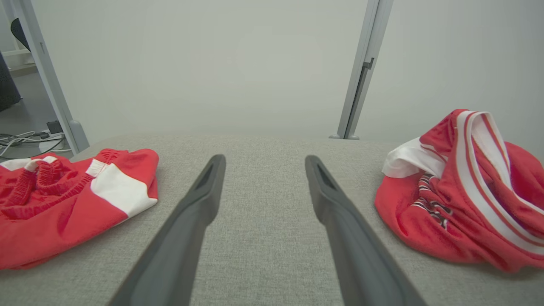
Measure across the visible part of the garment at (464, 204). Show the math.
Real size ≈ 15.3 cm
Edge pixels: (454, 261), (481, 112)
Size in pixels = √((481 - 454)² + (261 - 112)²) = 151 px
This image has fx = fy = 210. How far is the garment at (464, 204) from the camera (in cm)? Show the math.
Depth = focal length · real size / size in pixels = 210 · 15.3 / 151 = 21.3 cm
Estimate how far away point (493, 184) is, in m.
0.191
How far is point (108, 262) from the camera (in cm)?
19.4
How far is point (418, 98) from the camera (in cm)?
68.3
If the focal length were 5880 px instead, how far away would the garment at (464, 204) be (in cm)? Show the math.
Depth = focal length · real size / size in pixels = 5880 · 15.3 / 151 = 595.8 cm
